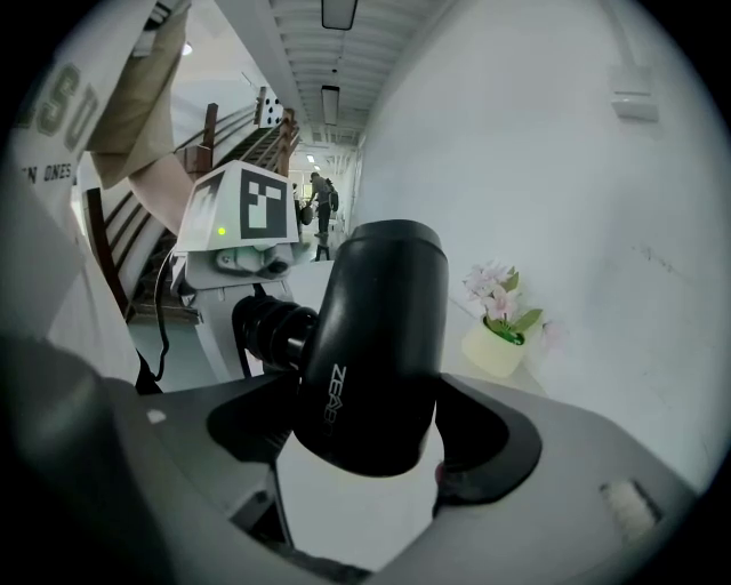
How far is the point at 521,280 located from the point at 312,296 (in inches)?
20.45

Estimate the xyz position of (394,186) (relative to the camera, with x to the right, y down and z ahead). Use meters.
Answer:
(0.176, -0.726, 1.115)

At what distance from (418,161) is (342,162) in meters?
3.714

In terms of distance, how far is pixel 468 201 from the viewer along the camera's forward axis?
0.474 meters

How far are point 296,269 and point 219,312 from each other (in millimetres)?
510

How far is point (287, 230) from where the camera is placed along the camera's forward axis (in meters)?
0.147

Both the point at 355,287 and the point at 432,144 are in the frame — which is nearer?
the point at 355,287

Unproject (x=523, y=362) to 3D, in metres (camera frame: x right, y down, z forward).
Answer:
(0.346, 0.167, 0.293)

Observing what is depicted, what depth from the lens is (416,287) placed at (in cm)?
9.0

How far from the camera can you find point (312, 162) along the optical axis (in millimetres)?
3424

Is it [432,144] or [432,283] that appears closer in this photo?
[432,283]

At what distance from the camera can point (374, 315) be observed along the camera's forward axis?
84 millimetres

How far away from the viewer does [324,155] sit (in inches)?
131.75

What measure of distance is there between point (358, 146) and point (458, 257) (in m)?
3.692

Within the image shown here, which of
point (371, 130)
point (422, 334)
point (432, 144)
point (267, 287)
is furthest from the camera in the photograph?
point (371, 130)

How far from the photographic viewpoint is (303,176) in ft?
11.359

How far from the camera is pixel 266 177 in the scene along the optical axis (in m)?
0.111

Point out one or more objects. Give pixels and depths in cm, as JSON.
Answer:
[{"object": "flower pot", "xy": [493, 344], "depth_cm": 26.8}, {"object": "barrel", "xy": [371, 344], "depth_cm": 8.0}]
